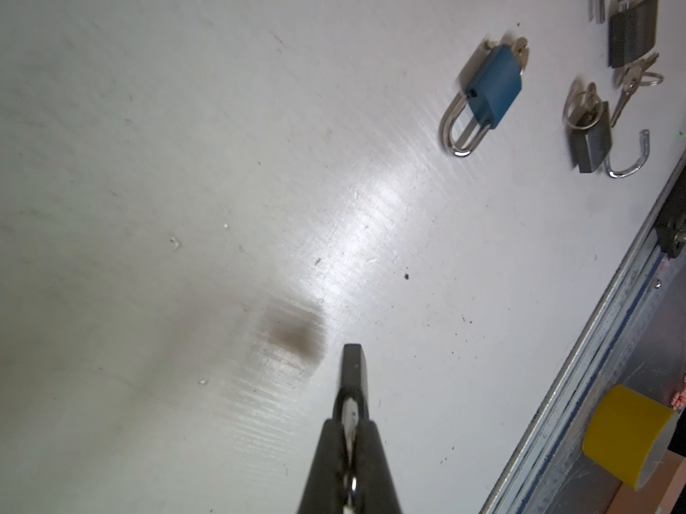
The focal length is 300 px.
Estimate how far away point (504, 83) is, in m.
0.141
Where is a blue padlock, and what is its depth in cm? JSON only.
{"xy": [494, 86], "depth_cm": 14.0}
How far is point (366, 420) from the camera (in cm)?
9.1
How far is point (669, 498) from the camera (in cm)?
47.1
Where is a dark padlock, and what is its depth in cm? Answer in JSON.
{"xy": [590, 139], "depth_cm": 18.8}
